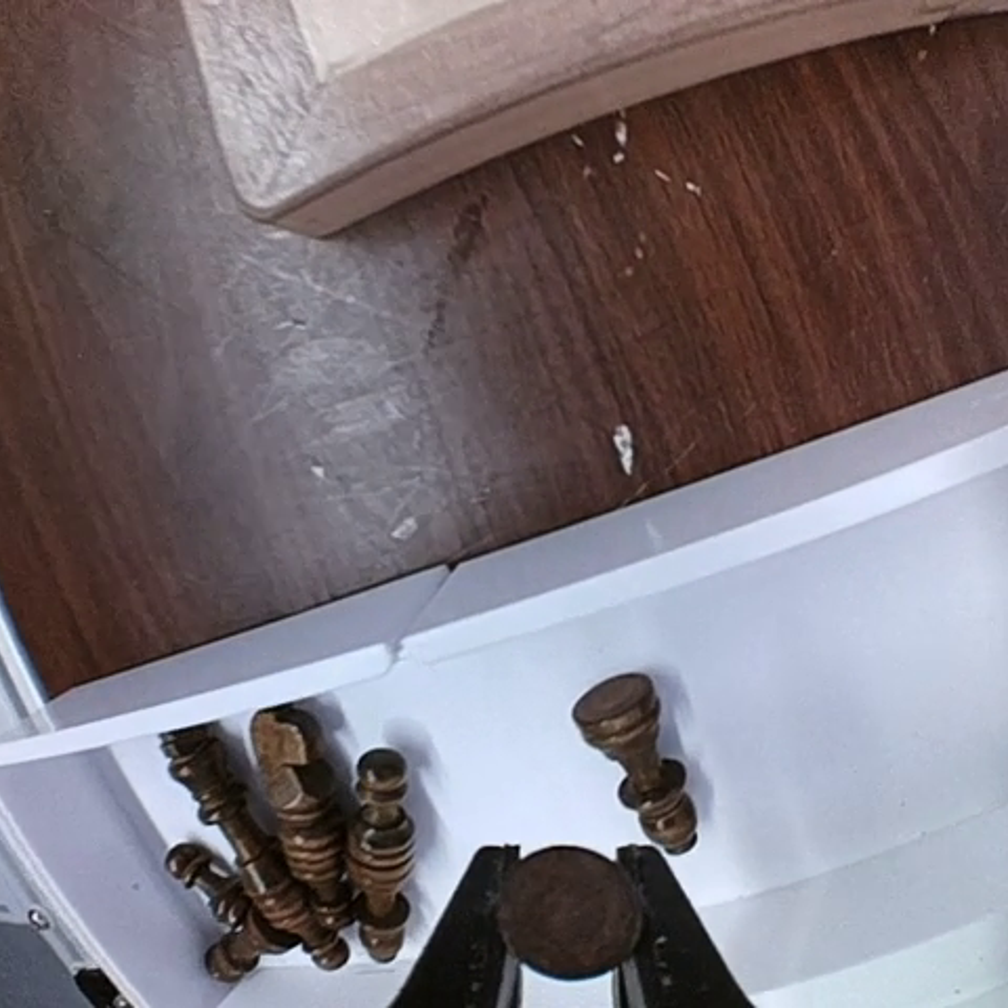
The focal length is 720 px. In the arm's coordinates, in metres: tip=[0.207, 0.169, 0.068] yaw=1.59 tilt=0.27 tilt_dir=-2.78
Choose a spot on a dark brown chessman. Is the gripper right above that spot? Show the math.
Dark brown chessman: pixel (618, 712)
Going straight down, the gripper lands at: (586, 746)
Offset right in the picture ~ 0.006 m
Offset up in the picture ~ 0.007 m
Picture right, in the arm's axes = (cos(yaw), sin(yaw)) = (cos(1.59), sin(1.59)) = (-0.019, 1.000)
Picture up, in the arm's axes = (-sin(yaw), cos(yaw)) = (-1.000, -0.019)
Move = offset right * picture right + offset up * picture up = 0.006 * (-0.019, 1.000) + 0.007 * (-1.000, -0.019) = (-0.007, 0.006) m
New position = tip + move = (0.207, 0.169) + (-0.007, 0.006) = (0.200, 0.175) m
Length of the move = sqrt((-0.007)**2 + 0.006**2) = 0.009 m
Lined up (within 0.02 m)? 0.009 < 0.02, so yes
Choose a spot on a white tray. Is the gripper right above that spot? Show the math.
White tray: pixel (912, 628)
Going straight down, the gripper lands at: (586, 746)
Offset right in the picture ~ 0.068 m
Offset up in the picture ~ 0.018 m
Picture right, in the arm's axes = (cos(yaw), sin(yaw)) = (cos(1.59), sin(1.59)) = (-0.019, 1.000)
Picture up, in the arm's axes = (-sin(yaw), cos(yaw)) = (-1.000, -0.019)
Move = offset right * picture right + offset up * picture up = 0.068 * (-0.019, 1.000) + 0.018 * (-1.000, -0.019) = (-0.019, 0.068) m
New position = tip + move = (0.207, 0.169) + (-0.019, 0.068) = (0.188, 0.237) m
Length of the move = sqrt((-0.019)**2 + 0.068**2) = 0.071 m
Lined up (within 0.02 m)? 0.071 >= 0.02, so no
